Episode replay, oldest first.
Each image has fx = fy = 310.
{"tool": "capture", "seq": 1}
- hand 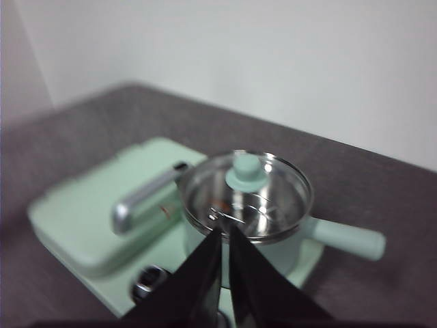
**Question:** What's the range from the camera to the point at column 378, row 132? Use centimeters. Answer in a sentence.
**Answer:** From the lens, the point at column 378, row 132 is about 66.3 centimetres away.

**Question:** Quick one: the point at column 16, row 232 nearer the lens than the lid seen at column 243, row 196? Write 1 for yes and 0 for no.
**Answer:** 0

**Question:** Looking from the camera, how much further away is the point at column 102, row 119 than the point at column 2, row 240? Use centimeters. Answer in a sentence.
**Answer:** Taking the point at column 2, row 240 as the reference, the point at column 102, row 119 is farther away by 33.9 centimetres.

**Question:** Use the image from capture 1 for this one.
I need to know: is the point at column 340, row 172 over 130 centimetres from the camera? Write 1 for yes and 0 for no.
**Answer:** 0

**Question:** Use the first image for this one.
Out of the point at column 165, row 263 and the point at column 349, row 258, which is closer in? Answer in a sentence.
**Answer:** Of the point at column 165, row 263 and the point at column 349, row 258, nearest the camera position is the point at column 165, row 263.

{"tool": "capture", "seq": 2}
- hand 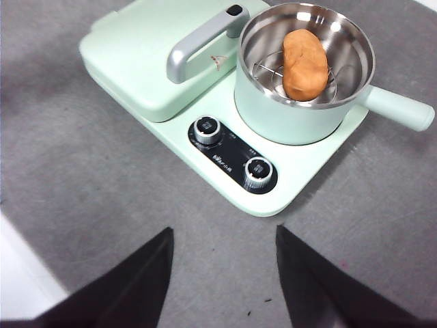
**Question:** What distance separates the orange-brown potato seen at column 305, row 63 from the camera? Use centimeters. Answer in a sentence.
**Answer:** The distance from the camera to the orange-brown potato seen at column 305, row 63 is 34.5 centimetres.

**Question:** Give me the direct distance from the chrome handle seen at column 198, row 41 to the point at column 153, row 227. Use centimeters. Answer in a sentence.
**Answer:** The distance separating the chrome handle seen at column 198, row 41 and the point at column 153, row 227 is roughly 24.0 centimetres.

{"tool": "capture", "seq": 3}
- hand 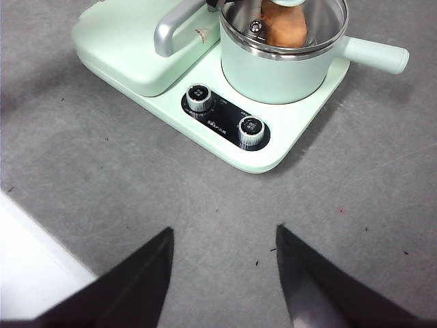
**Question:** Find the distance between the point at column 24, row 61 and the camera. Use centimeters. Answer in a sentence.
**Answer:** The camera sees the point at column 24, row 61 at a depth of 53.2 centimetres.

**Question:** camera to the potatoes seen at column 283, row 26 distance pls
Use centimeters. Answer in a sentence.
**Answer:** In this image, the depth of the potatoes seen at column 283, row 26 is roughly 36.9 centimetres.

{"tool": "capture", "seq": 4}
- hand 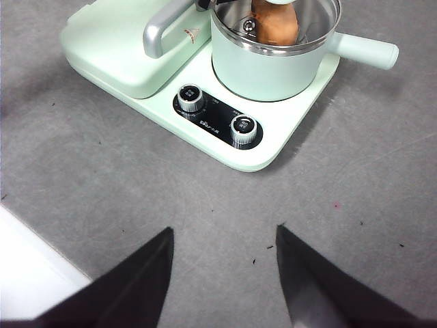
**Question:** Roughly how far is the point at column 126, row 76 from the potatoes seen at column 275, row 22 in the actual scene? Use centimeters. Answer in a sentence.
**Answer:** The distance from the point at column 126, row 76 to the potatoes seen at column 275, row 22 is 19.8 centimetres.

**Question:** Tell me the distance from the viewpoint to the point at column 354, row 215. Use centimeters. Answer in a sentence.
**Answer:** From the lens, the point at column 354, row 215 is about 40.6 centimetres away.

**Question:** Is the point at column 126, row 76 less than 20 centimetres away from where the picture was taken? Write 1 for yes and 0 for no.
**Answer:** 0

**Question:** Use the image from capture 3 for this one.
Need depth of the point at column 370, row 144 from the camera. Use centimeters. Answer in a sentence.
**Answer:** Seen from the camera, the point at column 370, row 144 lies at a depth of 45.6 centimetres.

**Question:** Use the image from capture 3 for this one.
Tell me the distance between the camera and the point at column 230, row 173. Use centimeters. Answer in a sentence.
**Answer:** The camera's distance to the point at column 230, row 173 comes out to 43.5 centimetres.

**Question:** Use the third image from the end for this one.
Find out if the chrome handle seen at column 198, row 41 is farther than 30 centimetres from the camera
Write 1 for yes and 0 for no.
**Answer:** 1

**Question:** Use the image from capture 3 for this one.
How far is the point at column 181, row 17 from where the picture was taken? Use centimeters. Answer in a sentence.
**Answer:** The point at column 181, row 17 sits 39.3 centimetres from the camera.

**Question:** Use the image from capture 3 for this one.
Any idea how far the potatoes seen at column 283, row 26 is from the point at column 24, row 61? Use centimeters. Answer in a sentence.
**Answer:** A string stretched from the potatoes seen at column 283, row 26 to the point at column 24, row 61 would measure 44.6 centimetres.

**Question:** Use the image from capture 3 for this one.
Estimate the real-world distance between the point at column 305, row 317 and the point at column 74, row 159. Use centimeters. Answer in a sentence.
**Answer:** The vector from the point at column 305, row 317 to the point at column 74, row 159 has a length of 43.1 centimetres.

